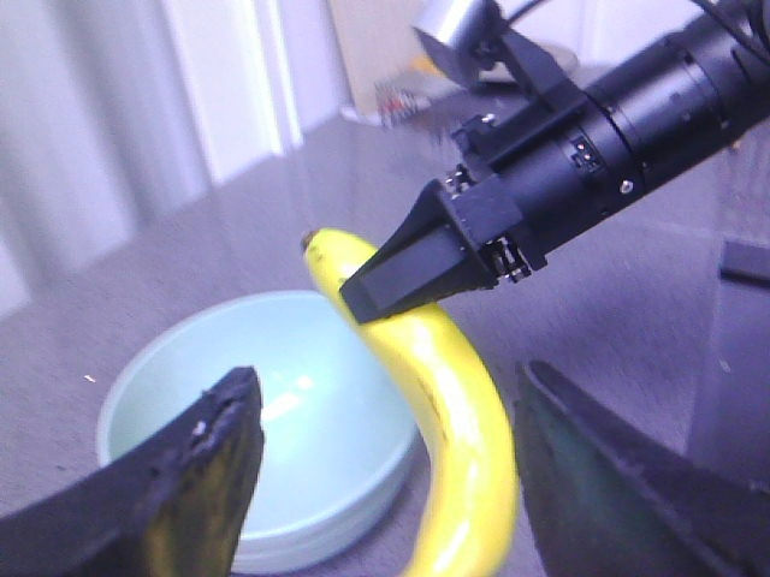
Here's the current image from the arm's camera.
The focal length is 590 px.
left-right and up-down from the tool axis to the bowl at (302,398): 0.06 m left, then 0.18 m down
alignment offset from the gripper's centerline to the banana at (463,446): 0.03 m right, then 0.07 m down
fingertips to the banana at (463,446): 0.12 m
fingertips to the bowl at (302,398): 0.35 m
